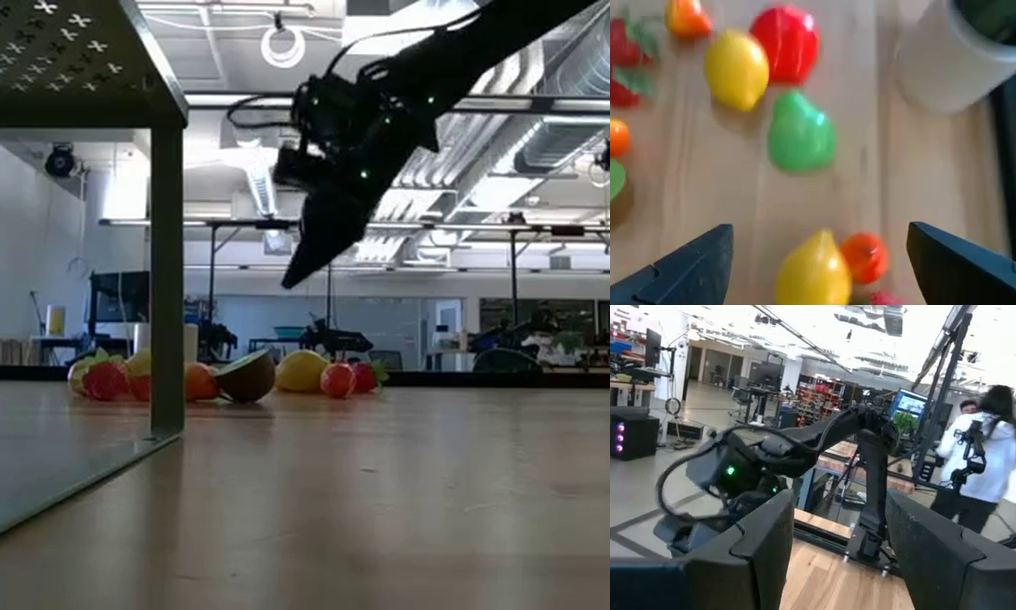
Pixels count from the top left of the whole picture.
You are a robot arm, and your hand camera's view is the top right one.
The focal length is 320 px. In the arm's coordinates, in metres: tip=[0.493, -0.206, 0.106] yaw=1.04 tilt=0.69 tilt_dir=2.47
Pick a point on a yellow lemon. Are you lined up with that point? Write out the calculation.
Yellow lemon: at (811, 283)
Going straight down, the gripper lands at: (797, 255)
Gap right in the image ≈ 0.008 m
Gap up in the image ≈ -0.015 m
Image right, in the arm's axes = (cos(yaw), sin(yaw)) = (cos(1.04), sin(1.04)) = (0.506, 0.862)
Image up, in the arm's axes = (-sin(yaw), cos(yaw)) = (-0.862, 0.506)
Move = gap right × image right + gap up × image up = 0.008 × (0.506, 0.862) + (-0.015) × (-0.862, 0.506) = (0.017, -0.001) m
New position = tip + move = (0.493, -0.206) + (0.017, -0.001) = (0.510, -0.207) m
Distance to move = √(0.017² + (-0.001)²) = 0.017 m
Lined up (within 0.02 m)? 0.017 < 0.02, so yes
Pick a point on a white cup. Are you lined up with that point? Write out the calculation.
White cup: at (968, 50)
Going straight down, the gripper lands at: (797, 255)
Gap right in the image ≈ 0.098 m
Gap up in the image ≈ 0.118 m
Image right, in the arm's axes = (cos(yaw), sin(yaw)) = (cos(1.04), sin(1.04)) = (0.506, 0.862)
Image up, in the arm's axes = (-sin(yaw), cos(yaw)) = (-0.862, 0.506)
Move = gap right × image right + gap up × image up = 0.098 × (0.506, 0.862) + 0.118 × (-0.862, 0.506) = (-0.052, 0.144) m
New position = tip + move = (0.493, -0.206) + (-0.052, 0.144) = (0.441, -0.062) m
Distance to move = √((-0.052)² + 0.144²) = 0.153 m
Lined up (within 0.02 m)? 0.153 ≥ 0.02, so no
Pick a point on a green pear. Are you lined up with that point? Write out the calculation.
Green pear: at (801, 134)
Going straight down, the gripper lands at: (797, 255)
Gap right in the image ≈ 0.004 m
Gap up in the image ≈ 0.081 m
Image right, in the arm's axes = (cos(yaw), sin(yaw)) = (cos(1.04), sin(1.04)) = (0.506, 0.862)
Image up, in the arm's axes = (-sin(yaw), cos(yaw)) = (-0.862, 0.506)
Move = gap right × image right + gap up × image up = 0.004 × (0.506, 0.862) + 0.081 × (-0.862, 0.506) = (-0.068, 0.044) m
New position = tip + move = (0.493, -0.206) + (-0.068, 0.044) = (0.425, -0.162) m
Distance to move = √((-0.068)² + 0.044²) = 0.081 m
Lined up (within 0.02 m)? 0.081 ≥ 0.02, so no
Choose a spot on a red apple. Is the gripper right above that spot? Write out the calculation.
Red apple: at (787, 43)
Going straight down, the gripper lands at: (797, 255)
Gap right in the image ≈ -0.008 m
Gap up in the image ≈ 0.148 m
Image right, in the arm's axes = (cos(yaw), sin(yaw)) = (cos(1.04), sin(1.04)) = (0.506, 0.862)
Image up, in the arm's axes = (-sin(yaw), cos(yaw)) = (-0.862, 0.506)
Move = gap right × image right + gap up × image up = -0.008 × (0.506, 0.862) + 0.148 × (-0.862, 0.506) = (-0.132, 0.068) m
New position = tip + move = (0.493, -0.206) + (-0.132, 0.068) = (0.361, -0.138) m
Distance to move = √((-0.132)² + 0.068²) = 0.148 m
Lined up (within 0.02 m)? 0.148 ≥ 0.02, so no
